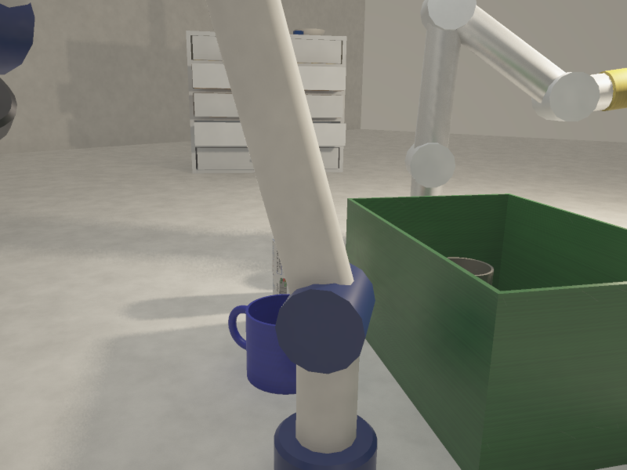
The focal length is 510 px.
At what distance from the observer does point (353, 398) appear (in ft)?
1.326

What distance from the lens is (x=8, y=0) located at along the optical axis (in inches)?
10.94

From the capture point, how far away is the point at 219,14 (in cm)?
34.1

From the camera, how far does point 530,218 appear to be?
0.736m

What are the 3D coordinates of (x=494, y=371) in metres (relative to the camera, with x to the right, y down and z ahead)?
(0.138, 0.104, 0.391)

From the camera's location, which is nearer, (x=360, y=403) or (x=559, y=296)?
(x=559, y=296)

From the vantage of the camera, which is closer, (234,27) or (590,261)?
(234,27)

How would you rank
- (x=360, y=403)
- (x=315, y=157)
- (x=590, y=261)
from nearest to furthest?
(x=315, y=157)
(x=360, y=403)
(x=590, y=261)

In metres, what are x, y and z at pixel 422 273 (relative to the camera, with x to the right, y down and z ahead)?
(0.106, 0.038, 0.500)

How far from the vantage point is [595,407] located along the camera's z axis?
1.392 ft

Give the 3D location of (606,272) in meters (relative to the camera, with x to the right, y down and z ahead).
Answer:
(0.344, 0.045, 0.604)

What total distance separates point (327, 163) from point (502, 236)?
147.6 centimetres

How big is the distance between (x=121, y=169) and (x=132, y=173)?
143mm

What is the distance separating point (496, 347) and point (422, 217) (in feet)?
1.285

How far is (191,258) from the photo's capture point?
1.007 meters

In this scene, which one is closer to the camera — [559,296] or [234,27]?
[234,27]

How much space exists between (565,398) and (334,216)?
24.0 cm

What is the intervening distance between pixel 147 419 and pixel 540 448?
0.358m

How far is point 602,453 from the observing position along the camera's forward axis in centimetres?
44.0

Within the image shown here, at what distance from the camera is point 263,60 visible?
1.121 ft

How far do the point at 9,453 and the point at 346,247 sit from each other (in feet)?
1.522

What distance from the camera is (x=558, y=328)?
15.54 inches

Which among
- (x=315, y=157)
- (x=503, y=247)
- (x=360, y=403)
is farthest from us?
(x=503, y=247)
